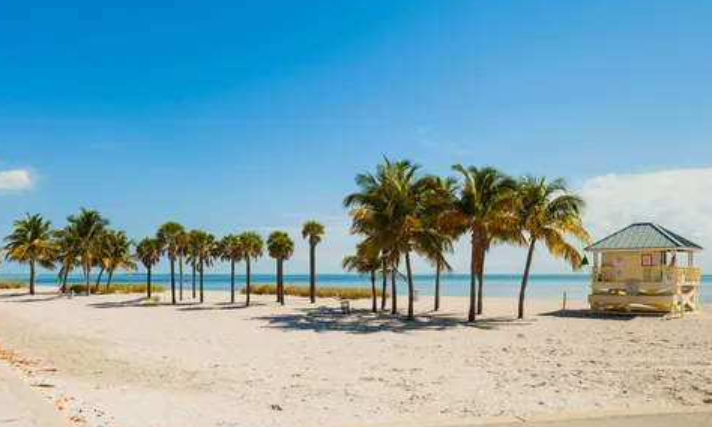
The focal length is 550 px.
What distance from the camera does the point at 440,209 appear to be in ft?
90.7

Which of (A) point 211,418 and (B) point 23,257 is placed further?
(B) point 23,257

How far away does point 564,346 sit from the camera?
686 inches

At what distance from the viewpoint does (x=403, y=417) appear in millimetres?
8243

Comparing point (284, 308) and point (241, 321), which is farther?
point (284, 308)

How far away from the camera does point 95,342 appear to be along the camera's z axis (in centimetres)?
1870

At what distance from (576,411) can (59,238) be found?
197 ft

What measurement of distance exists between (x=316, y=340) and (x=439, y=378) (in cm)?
794

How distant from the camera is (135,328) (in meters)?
23.5

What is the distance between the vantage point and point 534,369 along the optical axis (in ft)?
42.4

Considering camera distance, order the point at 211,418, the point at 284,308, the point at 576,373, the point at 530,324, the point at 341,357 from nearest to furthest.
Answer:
the point at 211,418 < the point at 576,373 < the point at 341,357 < the point at 530,324 < the point at 284,308

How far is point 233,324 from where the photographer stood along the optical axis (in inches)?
1000

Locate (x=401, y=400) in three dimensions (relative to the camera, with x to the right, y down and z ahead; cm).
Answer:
(81, 329, 951)

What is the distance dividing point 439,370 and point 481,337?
7.74m

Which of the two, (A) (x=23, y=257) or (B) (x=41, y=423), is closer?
(B) (x=41, y=423)

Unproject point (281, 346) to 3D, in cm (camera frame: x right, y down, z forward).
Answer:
(-239, 428, 1748)

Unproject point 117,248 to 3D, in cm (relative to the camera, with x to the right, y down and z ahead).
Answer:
(-2383, 357, 5493)

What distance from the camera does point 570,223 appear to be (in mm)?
28342

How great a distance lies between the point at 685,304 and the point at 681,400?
2338 centimetres

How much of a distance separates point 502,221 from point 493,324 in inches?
191

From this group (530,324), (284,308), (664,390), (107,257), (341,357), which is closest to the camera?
(664,390)

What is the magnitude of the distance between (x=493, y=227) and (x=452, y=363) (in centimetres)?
1370

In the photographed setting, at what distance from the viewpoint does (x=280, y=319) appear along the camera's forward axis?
2757 cm
